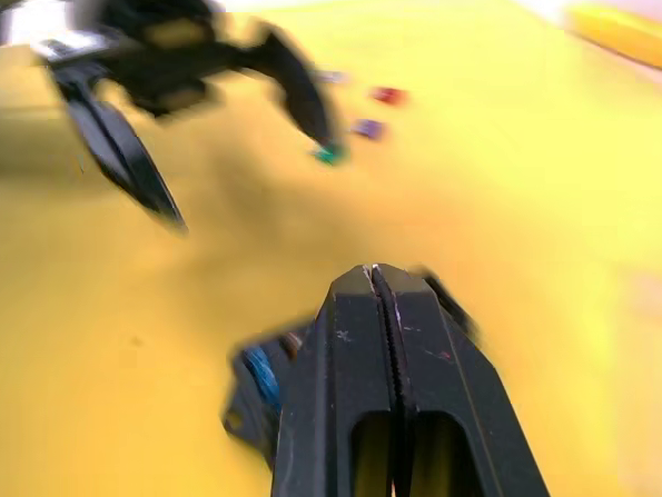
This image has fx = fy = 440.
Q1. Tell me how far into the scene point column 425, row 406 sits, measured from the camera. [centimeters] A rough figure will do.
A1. 6

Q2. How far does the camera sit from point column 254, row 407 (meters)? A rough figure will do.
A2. 0.15

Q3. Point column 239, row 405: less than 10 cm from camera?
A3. no

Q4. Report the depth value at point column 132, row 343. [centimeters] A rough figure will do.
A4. 19

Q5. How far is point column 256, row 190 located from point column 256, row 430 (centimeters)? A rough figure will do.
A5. 14

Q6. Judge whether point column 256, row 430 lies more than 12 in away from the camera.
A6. no

